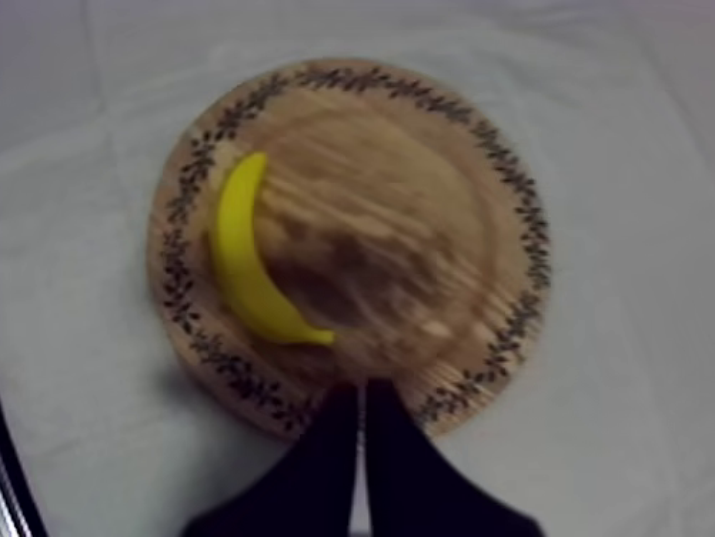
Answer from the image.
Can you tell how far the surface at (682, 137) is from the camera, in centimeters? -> 47.9 centimeters
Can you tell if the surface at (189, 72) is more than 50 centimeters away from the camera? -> nope
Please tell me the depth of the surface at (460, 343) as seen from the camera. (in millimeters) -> 395 millimeters
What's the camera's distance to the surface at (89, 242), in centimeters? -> 37.6 centimeters
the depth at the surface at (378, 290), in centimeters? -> 40.0 centimeters
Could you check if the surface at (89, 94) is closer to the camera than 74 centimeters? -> yep
